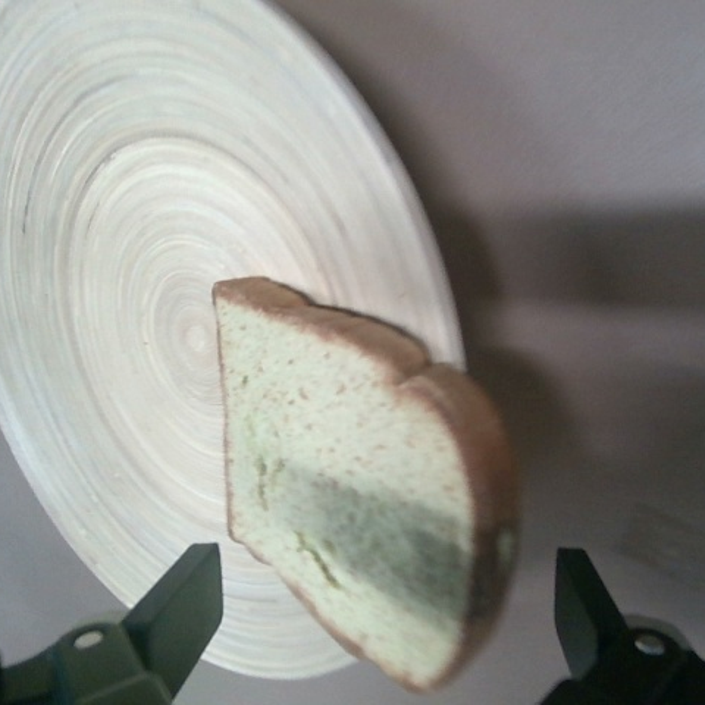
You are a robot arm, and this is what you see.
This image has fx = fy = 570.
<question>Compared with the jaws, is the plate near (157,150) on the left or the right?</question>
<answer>left</answer>
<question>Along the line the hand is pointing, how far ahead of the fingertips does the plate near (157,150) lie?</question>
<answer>3.5 inches</answer>
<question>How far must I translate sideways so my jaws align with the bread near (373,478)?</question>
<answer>left: 0.2 inches</answer>
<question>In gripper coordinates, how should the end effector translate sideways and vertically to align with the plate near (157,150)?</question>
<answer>left: 4.0 inches and up: 5.3 inches</answer>
